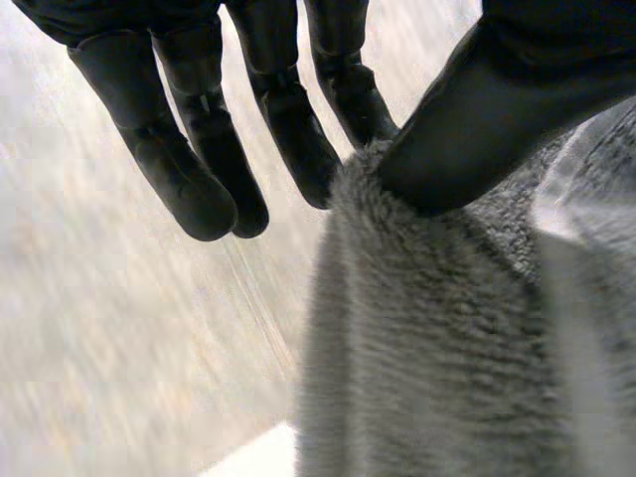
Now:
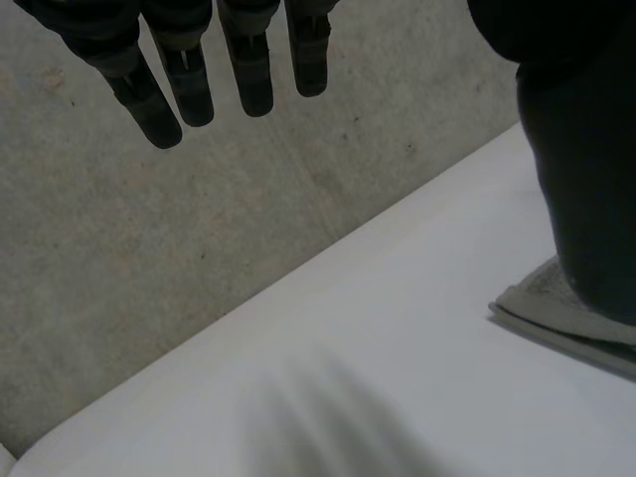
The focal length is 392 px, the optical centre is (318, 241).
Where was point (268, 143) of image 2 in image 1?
[239, 302]
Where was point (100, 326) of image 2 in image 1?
out of view
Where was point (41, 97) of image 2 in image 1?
[8, 258]
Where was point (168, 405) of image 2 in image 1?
out of view
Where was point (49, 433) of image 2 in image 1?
out of view
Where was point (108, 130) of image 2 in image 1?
[72, 290]
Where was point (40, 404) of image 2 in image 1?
out of view
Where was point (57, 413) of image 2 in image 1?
out of view
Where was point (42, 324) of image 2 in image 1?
out of view
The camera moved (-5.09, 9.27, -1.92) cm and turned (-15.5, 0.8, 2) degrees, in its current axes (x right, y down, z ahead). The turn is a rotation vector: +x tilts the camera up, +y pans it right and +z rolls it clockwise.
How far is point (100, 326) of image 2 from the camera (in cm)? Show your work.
Match in image 1: out of view, so can't triangulate
Depth by eye ≈ 56.7 cm
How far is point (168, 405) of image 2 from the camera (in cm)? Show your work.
Match in image 1: out of view, so can't triangulate
Depth by eye ≈ 44.3 cm
